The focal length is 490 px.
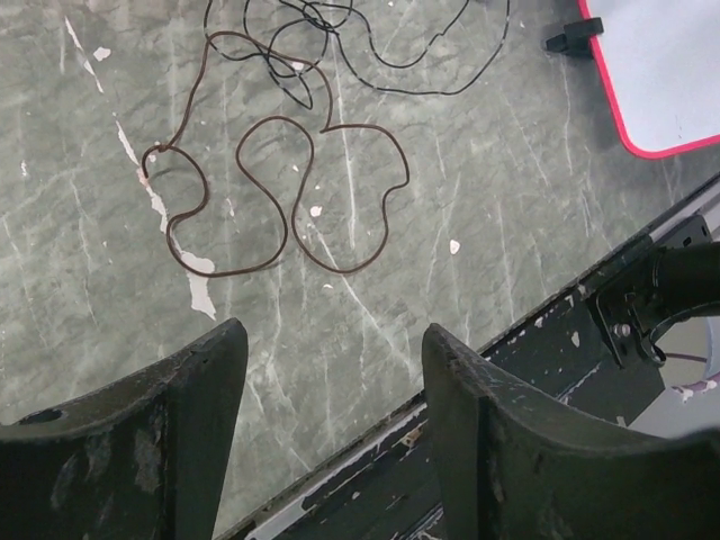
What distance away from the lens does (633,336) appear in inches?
16.27

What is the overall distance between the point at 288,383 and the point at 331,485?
6.5 centimetres

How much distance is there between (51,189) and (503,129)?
1.031 feet

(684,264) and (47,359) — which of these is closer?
(47,359)

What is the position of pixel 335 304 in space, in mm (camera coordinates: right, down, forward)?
(-15, 21, 297)

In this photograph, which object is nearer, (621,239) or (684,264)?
(684,264)

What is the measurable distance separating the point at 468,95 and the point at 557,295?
6.91 inches

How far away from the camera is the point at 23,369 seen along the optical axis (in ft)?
0.715

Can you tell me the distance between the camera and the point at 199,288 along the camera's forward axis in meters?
0.260

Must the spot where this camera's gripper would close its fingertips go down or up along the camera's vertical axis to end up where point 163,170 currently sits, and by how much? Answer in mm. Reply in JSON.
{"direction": "up", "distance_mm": 72}

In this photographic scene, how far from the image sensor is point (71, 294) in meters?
0.231

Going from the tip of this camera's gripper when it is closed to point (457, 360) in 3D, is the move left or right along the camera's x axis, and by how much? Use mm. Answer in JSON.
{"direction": "right", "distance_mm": 30}

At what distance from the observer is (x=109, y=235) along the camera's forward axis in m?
0.243

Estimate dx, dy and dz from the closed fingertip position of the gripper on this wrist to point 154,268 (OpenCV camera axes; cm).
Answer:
(-9.9, -1.9, 10.2)

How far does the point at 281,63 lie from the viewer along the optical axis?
302 millimetres

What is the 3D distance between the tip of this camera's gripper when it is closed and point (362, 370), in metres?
0.156

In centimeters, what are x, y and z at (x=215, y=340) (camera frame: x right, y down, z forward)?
(-3.7, 1.8, 12.2)

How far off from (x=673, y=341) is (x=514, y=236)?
0.206 m

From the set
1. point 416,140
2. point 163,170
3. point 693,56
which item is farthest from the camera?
point 693,56

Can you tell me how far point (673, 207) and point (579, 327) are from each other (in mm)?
198

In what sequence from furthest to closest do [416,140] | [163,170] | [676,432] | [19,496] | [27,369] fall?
[676,432] > [416,140] > [163,170] > [27,369] > [19,496]

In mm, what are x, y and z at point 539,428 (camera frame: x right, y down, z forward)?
(27, 23, 72)

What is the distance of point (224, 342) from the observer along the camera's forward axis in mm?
122

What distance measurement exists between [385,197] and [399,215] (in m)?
0.020

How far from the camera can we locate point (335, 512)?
10.93 inches

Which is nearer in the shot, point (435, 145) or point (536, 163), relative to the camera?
point (435, 145)

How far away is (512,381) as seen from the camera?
0.321ft
